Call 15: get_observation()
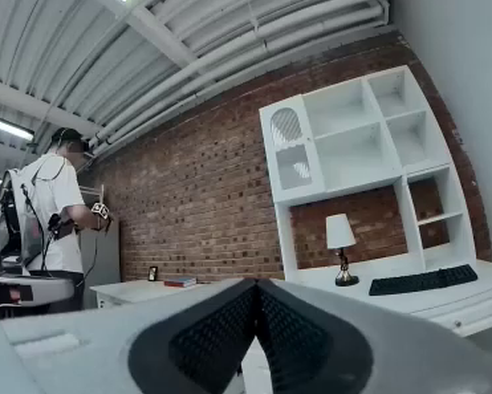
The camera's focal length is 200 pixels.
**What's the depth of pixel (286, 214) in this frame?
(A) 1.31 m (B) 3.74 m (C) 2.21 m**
A

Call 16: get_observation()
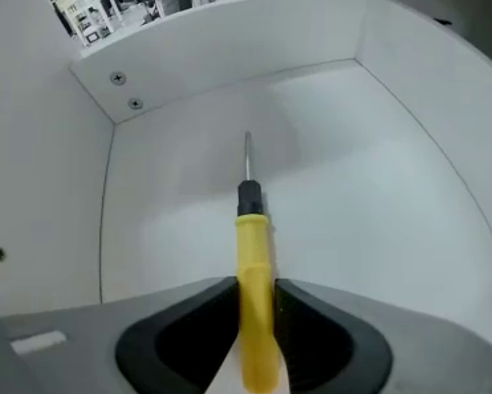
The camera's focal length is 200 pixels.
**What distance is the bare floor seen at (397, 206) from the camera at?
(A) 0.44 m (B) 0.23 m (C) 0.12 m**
C

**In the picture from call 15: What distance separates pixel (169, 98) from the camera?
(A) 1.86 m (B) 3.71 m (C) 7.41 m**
A

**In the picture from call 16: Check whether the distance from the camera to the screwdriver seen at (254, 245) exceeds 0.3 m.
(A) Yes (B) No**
B

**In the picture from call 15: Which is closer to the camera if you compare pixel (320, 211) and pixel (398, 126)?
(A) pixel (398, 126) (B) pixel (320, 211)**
A

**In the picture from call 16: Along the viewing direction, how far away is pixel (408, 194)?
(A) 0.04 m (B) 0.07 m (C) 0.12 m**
C

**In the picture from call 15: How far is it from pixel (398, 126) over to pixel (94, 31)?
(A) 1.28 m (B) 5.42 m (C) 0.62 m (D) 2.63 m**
D

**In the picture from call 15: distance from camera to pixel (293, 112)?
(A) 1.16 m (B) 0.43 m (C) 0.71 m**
A

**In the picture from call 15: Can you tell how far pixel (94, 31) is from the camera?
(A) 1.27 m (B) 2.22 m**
A

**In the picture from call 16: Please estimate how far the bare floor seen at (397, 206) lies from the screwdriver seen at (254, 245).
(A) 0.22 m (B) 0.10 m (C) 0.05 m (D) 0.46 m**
B

